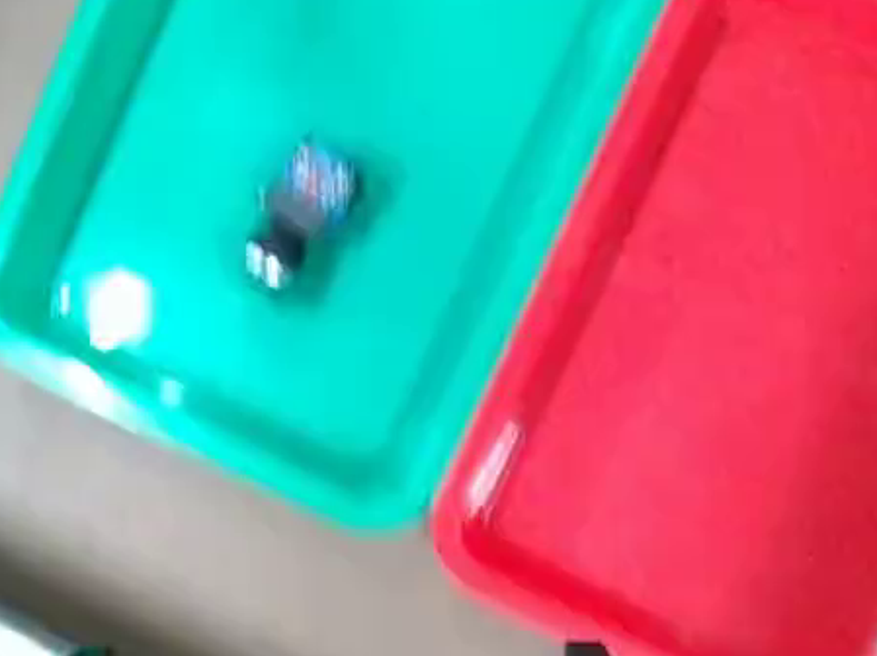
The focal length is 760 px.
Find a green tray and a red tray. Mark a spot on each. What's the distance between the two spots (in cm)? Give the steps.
Green tray: at (458, 47), depth ≈ 37.9 cm
Red tray: at (731, 469), depth ≈ 36.5 cm
Difference across the image ≈ 24.8 cm
Depth difference = 37.9 − 36.5 = 1.4 cm
Total distance = √(difference across the image² + depth difference²) = √(24.8² + 1.4²) = 24.8 cm
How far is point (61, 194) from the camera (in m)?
0.398
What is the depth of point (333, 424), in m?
0.391
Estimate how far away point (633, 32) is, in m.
0.341
